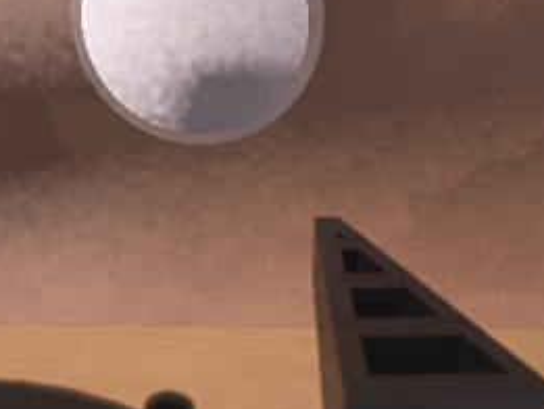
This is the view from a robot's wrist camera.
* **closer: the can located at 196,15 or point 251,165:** the can located at 196,15
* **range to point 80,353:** 46.6 inches
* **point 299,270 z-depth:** 13.2 inches
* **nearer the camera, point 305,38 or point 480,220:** point 305,38
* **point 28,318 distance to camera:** 13.6 inches
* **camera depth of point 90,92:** 12.2 inches
